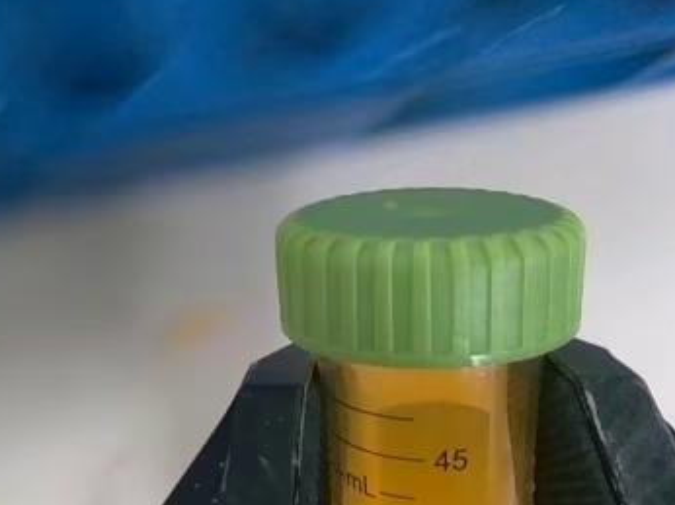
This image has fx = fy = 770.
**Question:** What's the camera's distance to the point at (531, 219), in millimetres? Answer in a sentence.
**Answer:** From the lens, the point at (531, 219) is about 78 millimetres away.

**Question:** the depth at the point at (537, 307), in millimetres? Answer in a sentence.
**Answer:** Measured from the camera, the point at (537, 307) is 73 millimetres away.

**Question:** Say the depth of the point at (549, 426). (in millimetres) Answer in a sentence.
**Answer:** Along the camera's viewing axis, the point at (549, 426) is 80 millimetres out.

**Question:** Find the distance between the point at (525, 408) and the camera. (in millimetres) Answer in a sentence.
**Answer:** The point at (525, 408) has a depth from the camera of 82 millimetres.

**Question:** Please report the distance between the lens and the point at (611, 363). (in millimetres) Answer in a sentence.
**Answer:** The point at (611, 363) appears at a camera distance of 80 millimetres.

